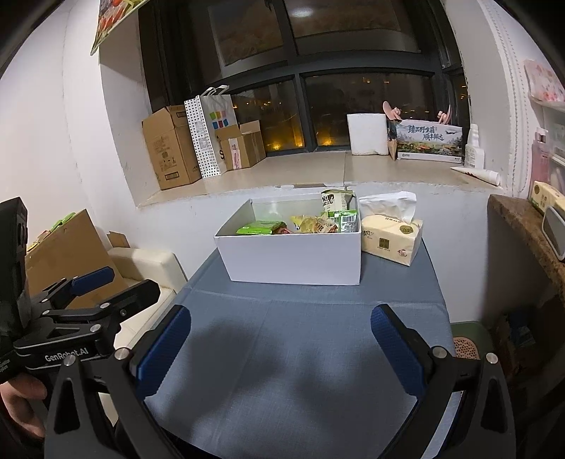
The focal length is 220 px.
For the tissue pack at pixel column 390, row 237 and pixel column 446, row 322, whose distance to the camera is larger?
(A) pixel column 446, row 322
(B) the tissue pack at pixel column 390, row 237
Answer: B
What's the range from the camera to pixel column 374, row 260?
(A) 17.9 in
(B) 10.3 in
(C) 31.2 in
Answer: A
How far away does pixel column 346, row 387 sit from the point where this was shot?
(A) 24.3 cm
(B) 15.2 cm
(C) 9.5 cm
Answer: A
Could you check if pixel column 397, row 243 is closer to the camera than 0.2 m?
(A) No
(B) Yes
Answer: A
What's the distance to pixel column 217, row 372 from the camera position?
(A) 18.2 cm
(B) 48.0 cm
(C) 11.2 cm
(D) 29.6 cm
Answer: D
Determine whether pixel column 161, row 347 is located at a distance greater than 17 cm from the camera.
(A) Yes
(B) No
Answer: B
